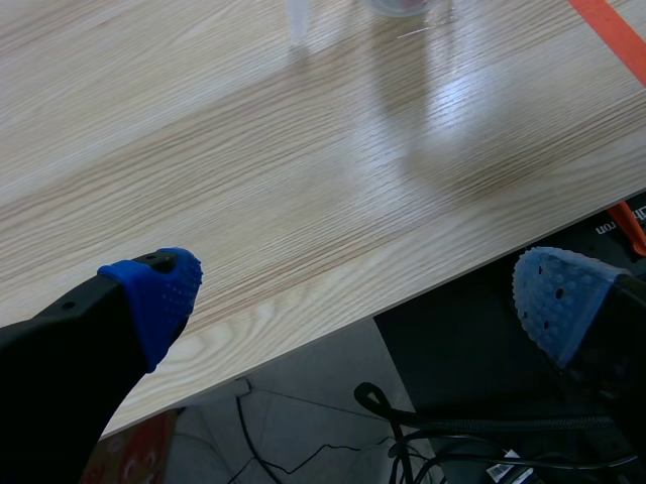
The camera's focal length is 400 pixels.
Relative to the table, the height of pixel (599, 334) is 157 mm.
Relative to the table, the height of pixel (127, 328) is 171 mm.
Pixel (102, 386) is 175 mm above the table.
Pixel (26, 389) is 192 mm above the table.
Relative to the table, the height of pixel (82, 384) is 180 mm.
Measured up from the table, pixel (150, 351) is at 162 mm.
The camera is 249 mm above the table.
